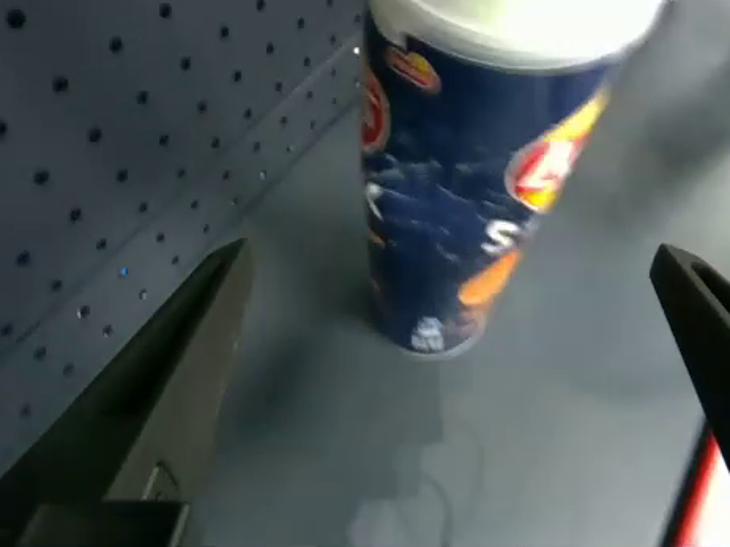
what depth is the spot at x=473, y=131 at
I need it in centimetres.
12.2 centimetres.
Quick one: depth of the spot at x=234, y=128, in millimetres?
272 millimetres.
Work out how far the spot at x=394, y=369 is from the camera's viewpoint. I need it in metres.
0.270 metres.
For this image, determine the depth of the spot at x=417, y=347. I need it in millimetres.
266 millimetres.
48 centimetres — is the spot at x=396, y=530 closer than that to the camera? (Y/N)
Y.
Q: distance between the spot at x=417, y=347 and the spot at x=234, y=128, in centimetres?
14.5 centimetres.
